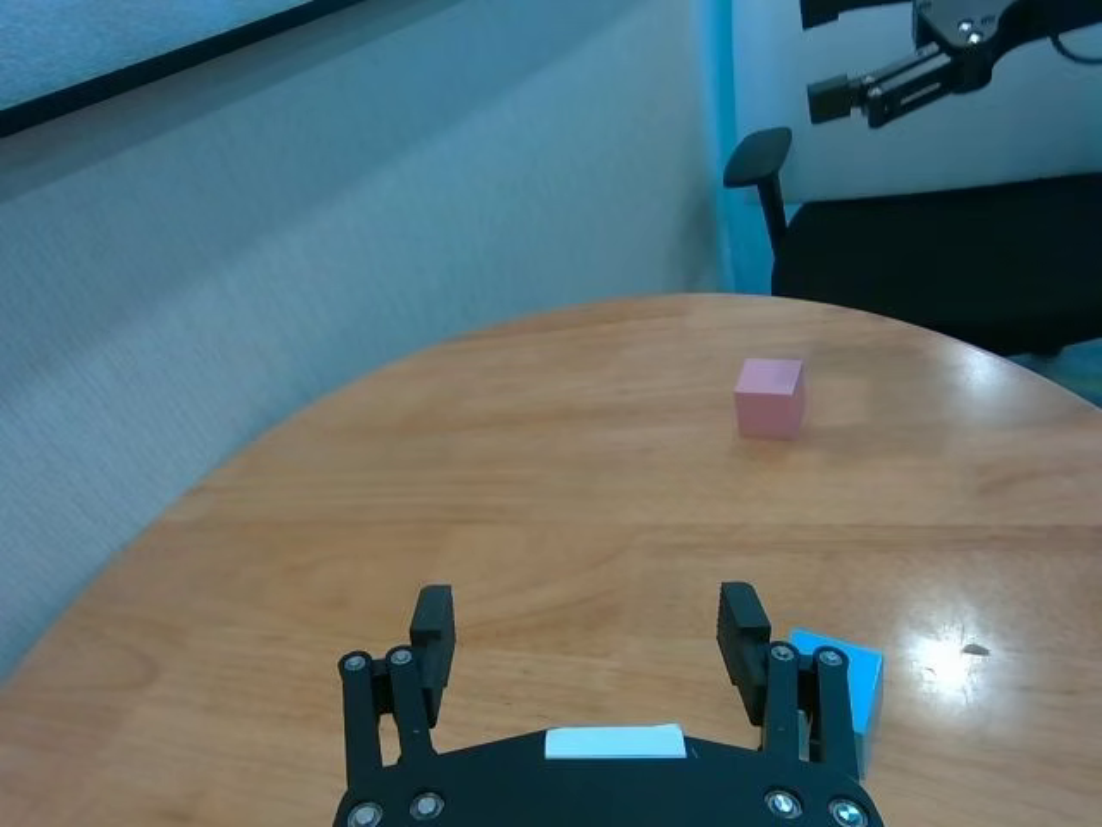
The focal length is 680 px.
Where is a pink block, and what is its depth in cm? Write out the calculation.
Position in the image: (770, 383)
Endpoints: (770, 359), (770, 438)
Span in the image = 438 - 359 = 79 px
True span ≈ 4.2 cm
Depth = focal length · true span / span in the image = 680 · 4.2 / 79 = 36.2 cm
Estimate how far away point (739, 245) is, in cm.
137.8
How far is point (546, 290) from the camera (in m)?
0.843
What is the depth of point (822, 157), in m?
1.221
